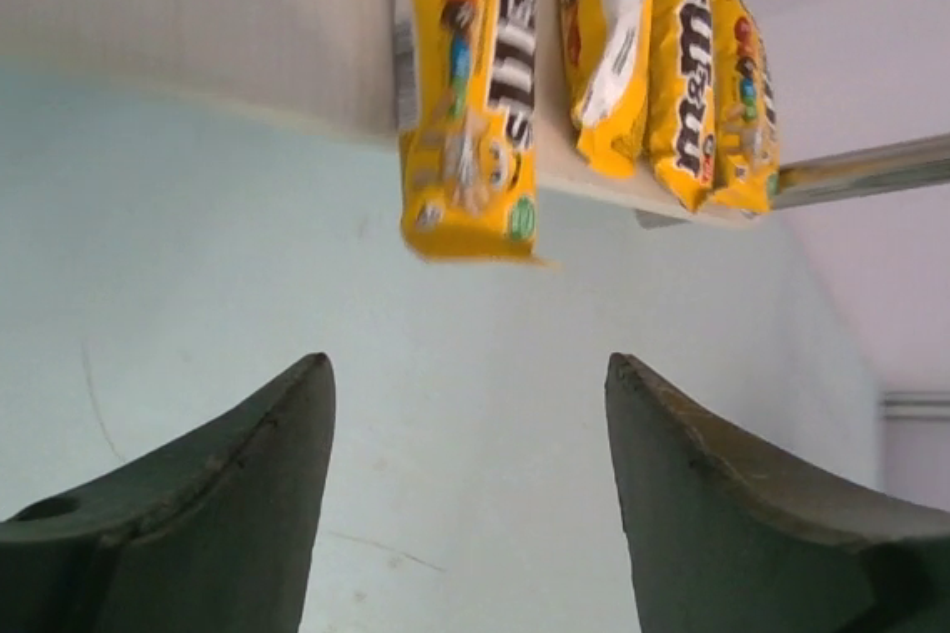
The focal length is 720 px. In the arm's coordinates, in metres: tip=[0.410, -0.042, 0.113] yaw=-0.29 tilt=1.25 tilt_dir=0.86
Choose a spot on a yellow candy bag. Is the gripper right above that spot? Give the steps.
Yellow candy bag: pixel (469, 65)
Spot straight below the gripper: (188, 382)
Gap right in the picture ≈ 0.024 m
Gap up in the picture ≈ 0.083 m
Picture right, in the arm's axes = (cos(yaw), sin(yaw)) = (cos(-0.29), sin(-0.29)) = (0.958, -0.286)
Picture up, in the arm's axes = (-sin(yaw), cos(yaw)) = (0.286, 0.958)
Move = gap right * picture right + gap up * picture up = 0.024 * (0.958, -0.286) + 0.083 * (0.286, 0.958) = (0.047, 0.073) m
New position = tip + move = (0.410, -0.042) + (0.047, 0.073) = (0.457, 0.031) m
Distance to move = sqrt(0.047^2 + 0.073^2) = 0.087 m
Lined up (within 0.02 m)? 0.087 >= 0.02, so no
